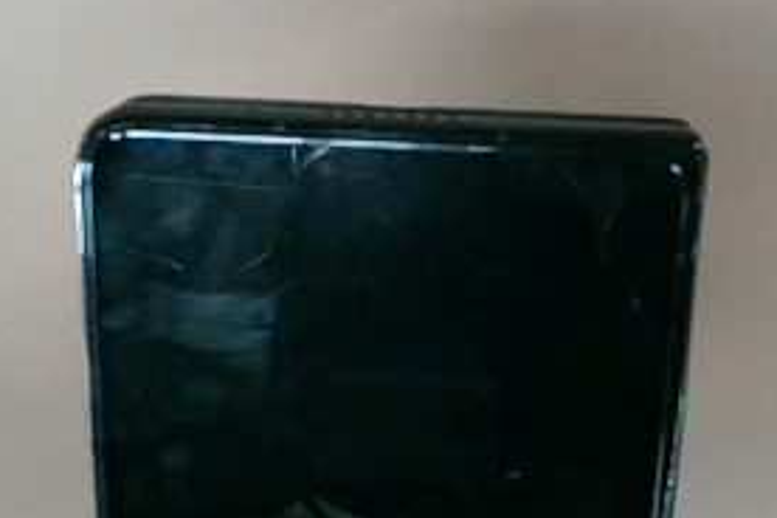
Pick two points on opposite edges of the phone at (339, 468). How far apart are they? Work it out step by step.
Real span ≈ 7.0 cm
Endpoints: (97, 468), (674, 468)
Span in pixels = 674 − 97 = 577 px
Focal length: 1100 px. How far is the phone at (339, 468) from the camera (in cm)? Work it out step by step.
Distance from the camera = focal length × real span ÷ span in pixels = 1100 × 7.0 ÷ 577 = 13.3 cm
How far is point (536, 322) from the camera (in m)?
0.12
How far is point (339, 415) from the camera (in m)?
0.13
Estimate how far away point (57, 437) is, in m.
0.37
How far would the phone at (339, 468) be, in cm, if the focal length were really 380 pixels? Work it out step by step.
Distance from the camera = focal length × real span ÷ span in pixels = 380 × 7.0 ÷ 577 = 4.6 cm
